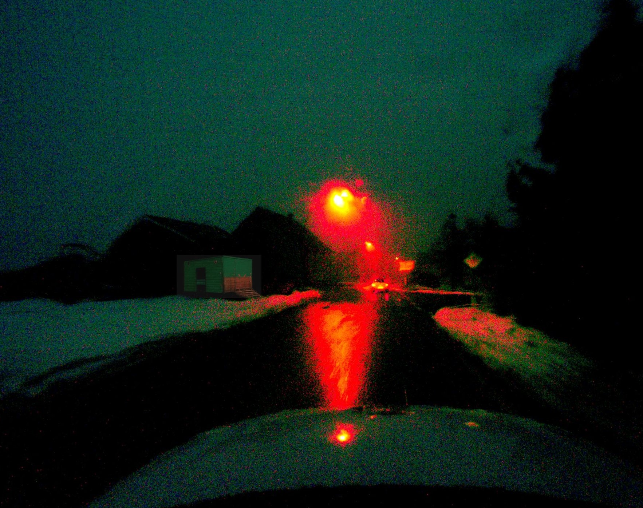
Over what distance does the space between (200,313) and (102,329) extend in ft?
12.6

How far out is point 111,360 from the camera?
7210 mm

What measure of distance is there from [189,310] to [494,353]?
15.5 metres

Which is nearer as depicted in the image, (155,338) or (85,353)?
(85,353)

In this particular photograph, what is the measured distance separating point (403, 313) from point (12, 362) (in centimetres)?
6260

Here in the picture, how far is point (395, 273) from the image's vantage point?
66.7 meters

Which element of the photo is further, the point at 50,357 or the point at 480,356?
the point at 50,357

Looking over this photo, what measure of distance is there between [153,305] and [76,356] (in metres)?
14.0

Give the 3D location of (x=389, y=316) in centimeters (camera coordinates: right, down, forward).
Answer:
(269, 235, 1299)

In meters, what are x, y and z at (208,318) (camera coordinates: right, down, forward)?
(-3.96, 2.36, 13.74)

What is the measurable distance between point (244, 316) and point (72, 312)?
1121 centimetres

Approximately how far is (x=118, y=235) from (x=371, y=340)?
3449 centimetres

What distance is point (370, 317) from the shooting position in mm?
12857

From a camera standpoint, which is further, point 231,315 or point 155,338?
point 231,315

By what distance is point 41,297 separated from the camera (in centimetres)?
3138

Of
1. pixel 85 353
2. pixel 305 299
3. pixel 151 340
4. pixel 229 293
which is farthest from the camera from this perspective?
pixel 229 293

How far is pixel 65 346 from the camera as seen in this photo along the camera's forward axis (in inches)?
375

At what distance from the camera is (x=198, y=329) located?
35.9ft

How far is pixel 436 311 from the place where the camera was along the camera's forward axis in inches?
547

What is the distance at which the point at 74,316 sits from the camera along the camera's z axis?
17.3 metres

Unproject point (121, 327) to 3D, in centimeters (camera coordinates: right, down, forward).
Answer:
(-634, 241, 1268)

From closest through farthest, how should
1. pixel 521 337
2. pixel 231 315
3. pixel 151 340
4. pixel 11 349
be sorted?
pixel 521 337
pixel 151 340
pixel 11 349
pixel 231 315

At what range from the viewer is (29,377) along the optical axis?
666 centimetres
